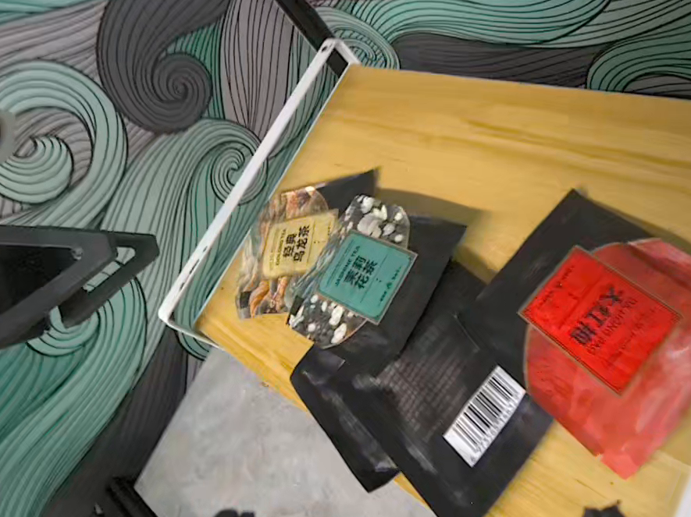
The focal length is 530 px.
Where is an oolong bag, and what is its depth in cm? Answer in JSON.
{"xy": [297, 218], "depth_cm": 31.8}
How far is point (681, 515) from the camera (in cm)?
15.1
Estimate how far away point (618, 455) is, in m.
0.182
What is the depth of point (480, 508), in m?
0.199
